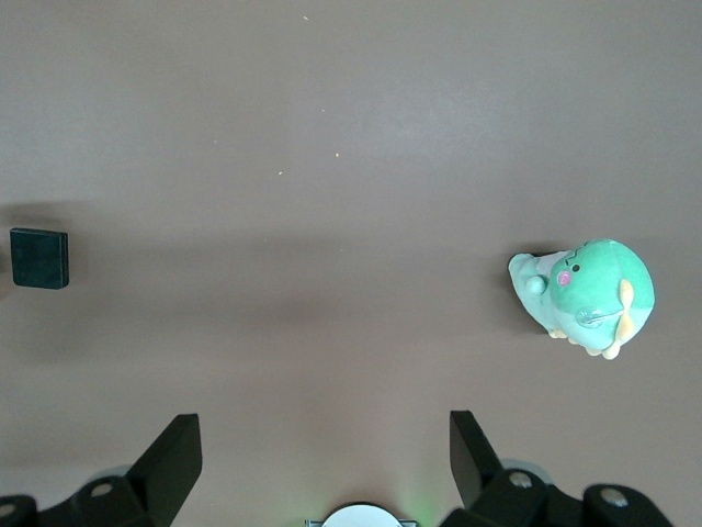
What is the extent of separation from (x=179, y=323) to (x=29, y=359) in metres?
0.25

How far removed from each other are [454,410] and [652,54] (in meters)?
0.57

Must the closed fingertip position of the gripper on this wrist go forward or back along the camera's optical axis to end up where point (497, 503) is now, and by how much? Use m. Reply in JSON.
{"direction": "back", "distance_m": 0.068}

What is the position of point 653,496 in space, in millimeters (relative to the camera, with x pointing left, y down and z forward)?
(-496, 383, 697)

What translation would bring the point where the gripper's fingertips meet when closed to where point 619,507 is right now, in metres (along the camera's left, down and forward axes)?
(-0.068, -0.007, -0.073)

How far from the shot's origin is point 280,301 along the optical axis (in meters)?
0.63

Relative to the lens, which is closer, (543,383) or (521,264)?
(521,264)

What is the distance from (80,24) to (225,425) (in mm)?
609

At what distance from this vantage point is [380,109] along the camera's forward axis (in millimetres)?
573

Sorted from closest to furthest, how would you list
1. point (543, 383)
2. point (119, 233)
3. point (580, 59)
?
point (580, 59), point (119, 233), point (543, 383)

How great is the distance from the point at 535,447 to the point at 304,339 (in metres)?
0.41

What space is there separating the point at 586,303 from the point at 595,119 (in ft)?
0.91

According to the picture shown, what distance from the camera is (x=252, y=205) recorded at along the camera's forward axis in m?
0.60

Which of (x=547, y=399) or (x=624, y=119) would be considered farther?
(x=547, y=399)

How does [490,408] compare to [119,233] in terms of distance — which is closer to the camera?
[119,233]

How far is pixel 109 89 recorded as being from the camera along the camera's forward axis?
573mm

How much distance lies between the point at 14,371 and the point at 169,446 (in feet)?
2.42

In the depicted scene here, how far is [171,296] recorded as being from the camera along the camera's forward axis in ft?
2.09

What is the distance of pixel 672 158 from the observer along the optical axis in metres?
0.58

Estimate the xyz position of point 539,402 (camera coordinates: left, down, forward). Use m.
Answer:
(-0.291, 0.216, 0.663)

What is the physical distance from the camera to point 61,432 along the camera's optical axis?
0.69 metres

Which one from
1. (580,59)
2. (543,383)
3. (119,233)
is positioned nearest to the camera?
(580,59)

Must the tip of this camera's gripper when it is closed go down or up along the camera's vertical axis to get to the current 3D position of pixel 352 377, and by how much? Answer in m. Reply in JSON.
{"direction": "down", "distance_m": 0.114}

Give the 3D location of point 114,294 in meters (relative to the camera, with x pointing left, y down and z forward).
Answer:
(0.361, 0.045, 0.637)

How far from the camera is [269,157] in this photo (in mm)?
589

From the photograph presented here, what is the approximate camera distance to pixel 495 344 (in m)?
0.64

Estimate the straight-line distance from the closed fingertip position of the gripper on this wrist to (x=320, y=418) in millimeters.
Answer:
546
